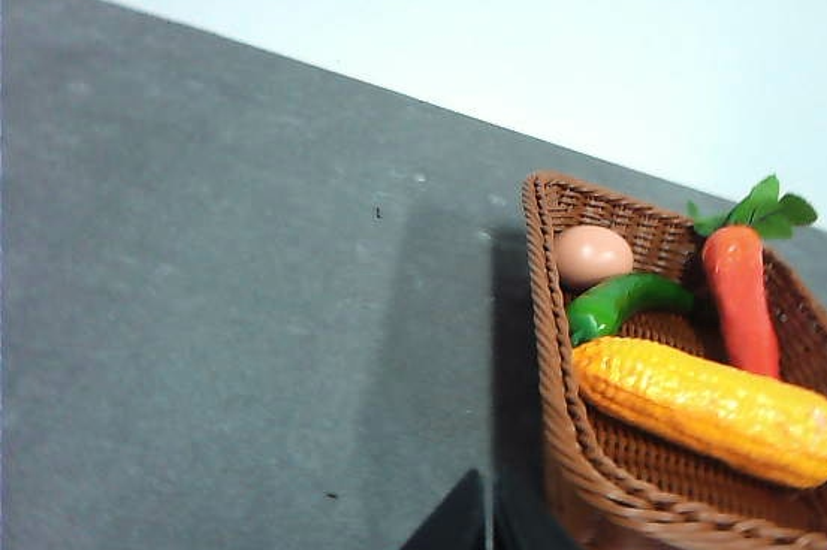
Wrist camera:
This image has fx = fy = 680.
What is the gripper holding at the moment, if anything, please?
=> Nothing at all
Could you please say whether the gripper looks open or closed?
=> The gripper looks closed, or nearly so, with its dark fingers close together.
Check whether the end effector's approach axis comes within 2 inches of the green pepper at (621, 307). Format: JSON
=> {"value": false}
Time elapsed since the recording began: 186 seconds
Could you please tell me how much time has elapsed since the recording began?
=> It has been 186 seconds since the recording began.
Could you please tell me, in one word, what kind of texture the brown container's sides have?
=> Woven
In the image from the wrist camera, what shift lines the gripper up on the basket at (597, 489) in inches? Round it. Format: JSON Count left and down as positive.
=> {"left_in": -1, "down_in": 2}
